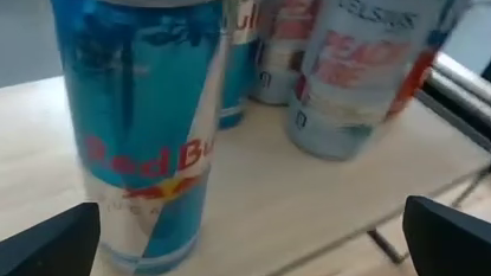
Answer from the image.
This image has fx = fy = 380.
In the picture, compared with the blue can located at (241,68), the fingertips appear lower.
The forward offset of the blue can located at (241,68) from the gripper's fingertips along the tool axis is 13.3 cm.
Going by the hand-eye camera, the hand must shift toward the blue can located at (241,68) up.
